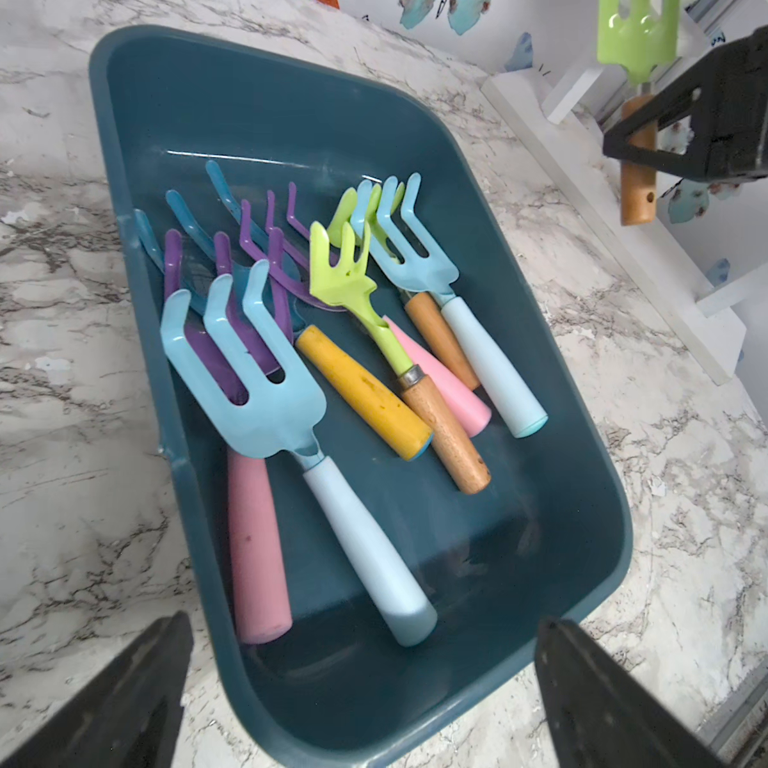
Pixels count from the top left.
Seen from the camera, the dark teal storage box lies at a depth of 0.288 meters.
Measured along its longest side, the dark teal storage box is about 0.350 meters.
